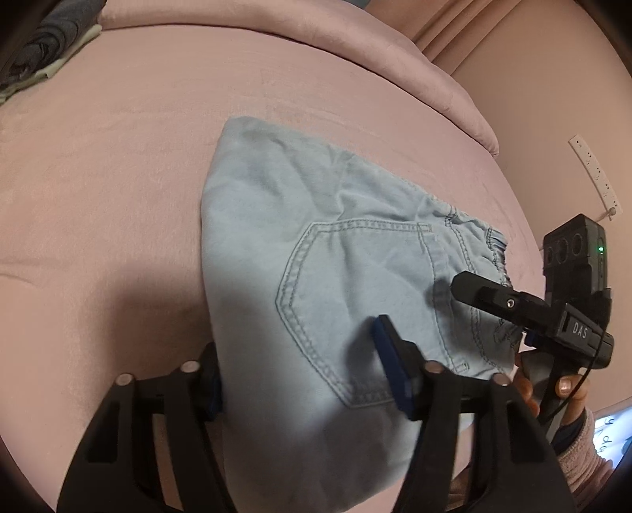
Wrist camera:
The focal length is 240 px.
Any idea how far the folded pants seen at <316, 257> is from the pink bed seen at <130, 166>? In centimetres, please. Leave out the unit.
=> 13.6
Given the point at <375, 181> and the folded pants seen at <316, 257>, return the one farther from the camera.
=> point at <375, 181>
Give the 3D distance separating the point at <365, 420> and the point at <375, 181>. In centimetres, please. Leave out the unit.
=> 15.8
need distance the point at <494, 290> to the point at <283, 267>
In centimetres, please. Leave out the unit.
=> 12.2
Please report the distance between the lens and the point at <494, 290>. In centimetres, please. Leave out the unit.
=> 11.7
is the camera less than 30cm away from the pink bed seen at <130, 166>
=> Yes
Let me know how far beyond the point at <217, 343> the point at <283, 267> sits along the viewing direction. In centimetres, please. Leave out the unit.
=> 2.5
Distance from the point at <172, 307> to the point at <289, 286>? In centimetres, please. Leave out the unit.
=> 6.0
